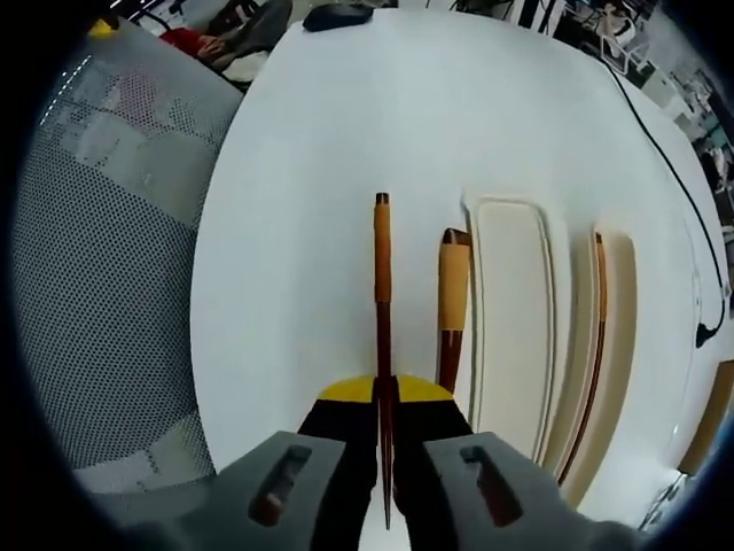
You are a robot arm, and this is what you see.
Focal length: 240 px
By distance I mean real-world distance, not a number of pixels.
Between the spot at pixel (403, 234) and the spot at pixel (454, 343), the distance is 6.6 cm.
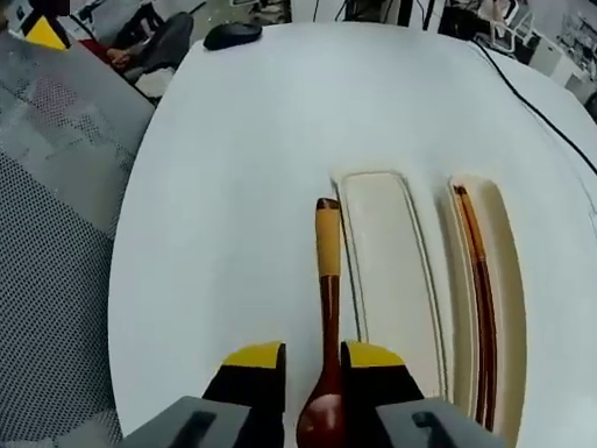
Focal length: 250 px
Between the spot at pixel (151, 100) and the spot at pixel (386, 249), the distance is 32.8 cm.
